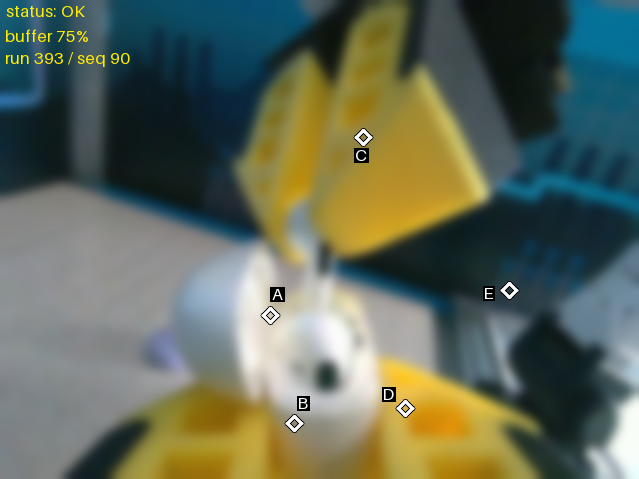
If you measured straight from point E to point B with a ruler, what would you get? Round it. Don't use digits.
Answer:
sixty-seven centimetres
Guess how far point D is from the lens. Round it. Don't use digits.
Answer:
six centimetres
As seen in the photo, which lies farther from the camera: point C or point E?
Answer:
point E
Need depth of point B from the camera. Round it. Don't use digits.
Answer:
six centimetres
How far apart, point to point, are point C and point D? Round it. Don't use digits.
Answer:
five centimetres
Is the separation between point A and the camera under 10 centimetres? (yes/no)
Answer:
yes
